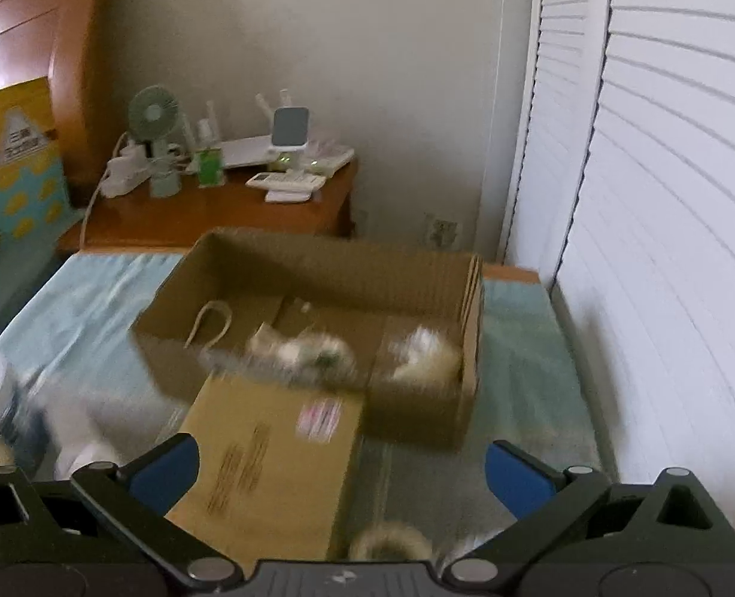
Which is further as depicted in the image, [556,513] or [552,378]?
[552,378]

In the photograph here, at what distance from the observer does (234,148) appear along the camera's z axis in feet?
2.845

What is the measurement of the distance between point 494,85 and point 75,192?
0.908 metres

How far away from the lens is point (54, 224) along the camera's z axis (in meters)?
0.746

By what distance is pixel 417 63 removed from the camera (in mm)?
818

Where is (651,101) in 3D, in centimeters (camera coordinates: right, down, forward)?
(21.1, -15.0, 26.0)

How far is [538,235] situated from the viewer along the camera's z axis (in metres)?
0.682

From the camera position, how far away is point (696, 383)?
0.656ft

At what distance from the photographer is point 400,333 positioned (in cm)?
36.0

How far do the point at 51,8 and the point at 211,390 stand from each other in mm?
1018

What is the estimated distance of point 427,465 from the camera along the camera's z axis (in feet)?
0.880

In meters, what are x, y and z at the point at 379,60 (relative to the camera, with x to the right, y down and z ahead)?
(0.029, -0.488, 0.821)

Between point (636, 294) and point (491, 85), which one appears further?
point (491, 85)

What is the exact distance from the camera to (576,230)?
42.8cm

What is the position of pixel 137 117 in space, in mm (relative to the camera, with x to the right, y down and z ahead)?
(-417, -345, 701)

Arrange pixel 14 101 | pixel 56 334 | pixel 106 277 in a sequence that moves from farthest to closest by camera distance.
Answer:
pixel 14 101, pixel 106 277, pixel 56 334

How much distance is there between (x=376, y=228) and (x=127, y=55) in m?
0.737

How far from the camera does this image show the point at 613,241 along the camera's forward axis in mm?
336

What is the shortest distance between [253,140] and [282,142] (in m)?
0.203

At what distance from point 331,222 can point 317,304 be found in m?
0.359

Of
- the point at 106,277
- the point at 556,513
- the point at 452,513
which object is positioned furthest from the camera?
the point at 106,277

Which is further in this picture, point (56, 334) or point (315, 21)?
point (315, 21)

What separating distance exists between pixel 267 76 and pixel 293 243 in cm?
67.3
